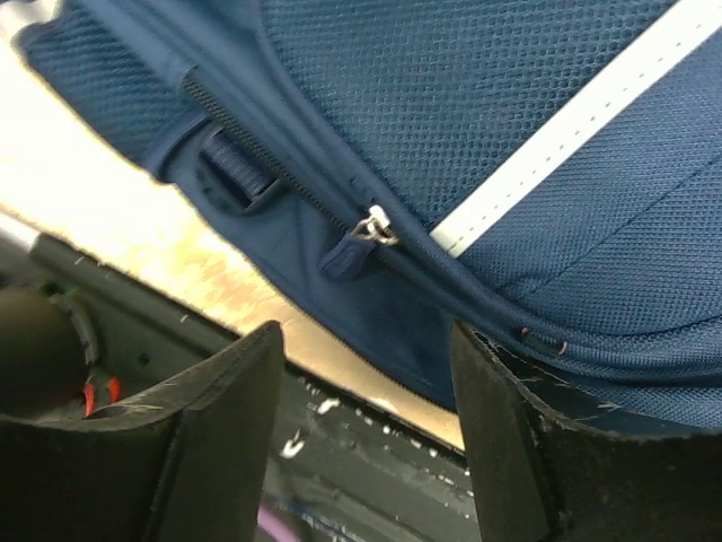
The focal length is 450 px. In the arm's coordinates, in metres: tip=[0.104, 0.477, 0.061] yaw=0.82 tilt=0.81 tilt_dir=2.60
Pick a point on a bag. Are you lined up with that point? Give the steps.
Bag: pixel (500, 166)
Going straight down, the gripper lands at: (374, 323)
Gap right in the image: about 0.041 m
Gap up in the image: about 0.048 m
Image right, in the arm's axes = (cos(yaw), sin(yaw)) = (cos(0.82), sin(0.82)) = (0.682, 0.731)
Image up, in the arm's axes = (-sin(yaw), cos(yaw)) = (-0.731, 0.682)
Move = gap right * image right + gap up * image up = 0.041 * (0.682, 0.731) + 0.048 * (-0.731, 0.682) = (-0.007, 0.063) m
Goal = tip + move = (0.104, 0.477) + (-0.007, 0.063) = (0.097, 0.540) m
Distance to move = sqrt((-0.007)^2 + 0.063^2) = 0.063 m
Lined up (within 0.02 m)? 0.063 >= 0.02, so no
